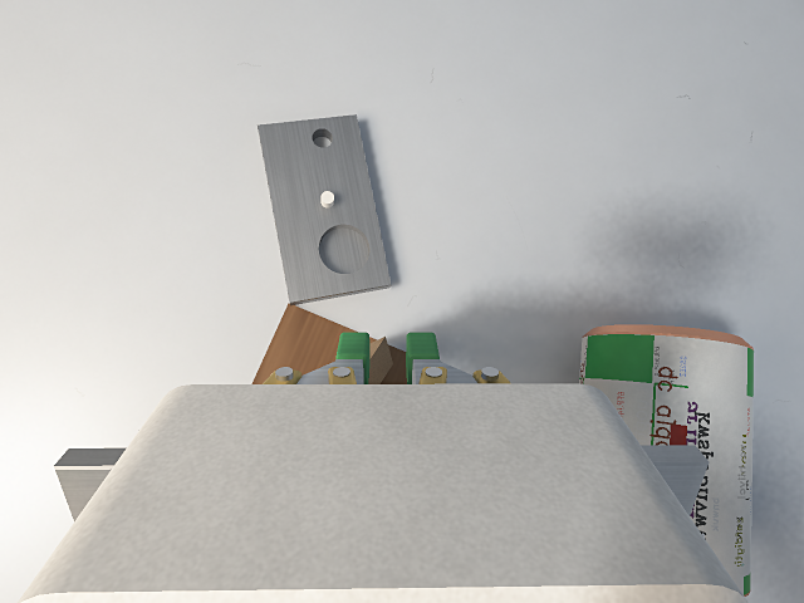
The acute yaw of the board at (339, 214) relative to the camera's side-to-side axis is 78 deg.
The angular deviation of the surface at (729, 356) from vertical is 84 deg.
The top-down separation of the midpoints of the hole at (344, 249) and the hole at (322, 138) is 6 centimetres.
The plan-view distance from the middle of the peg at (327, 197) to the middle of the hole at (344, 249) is 3 centimetres.
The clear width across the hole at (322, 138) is 1 centimetre.
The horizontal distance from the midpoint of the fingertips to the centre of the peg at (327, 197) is 8 centimetres.
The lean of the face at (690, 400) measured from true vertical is 70 deg.
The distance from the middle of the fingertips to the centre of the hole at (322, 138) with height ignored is 12 centimetres.
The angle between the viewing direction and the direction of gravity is 13 deg.
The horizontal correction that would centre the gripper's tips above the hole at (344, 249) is 6 centimetres.
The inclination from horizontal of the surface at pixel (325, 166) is 0 deg.
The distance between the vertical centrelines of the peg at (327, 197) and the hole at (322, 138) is 3 centimetres.
